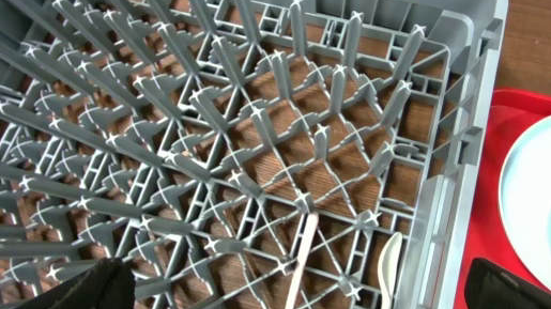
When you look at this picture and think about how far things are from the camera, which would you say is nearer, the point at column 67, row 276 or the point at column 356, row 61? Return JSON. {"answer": "point at column 67, row 276"}
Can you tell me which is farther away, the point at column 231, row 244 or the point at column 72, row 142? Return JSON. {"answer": "point at column 72, row 142"}
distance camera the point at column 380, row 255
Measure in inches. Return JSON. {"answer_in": 12.4}
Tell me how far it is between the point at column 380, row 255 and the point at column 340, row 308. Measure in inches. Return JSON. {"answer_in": 2.4}
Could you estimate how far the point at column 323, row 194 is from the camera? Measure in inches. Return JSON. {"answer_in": 13.3}
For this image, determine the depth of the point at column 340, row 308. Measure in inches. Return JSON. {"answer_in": 12.2}
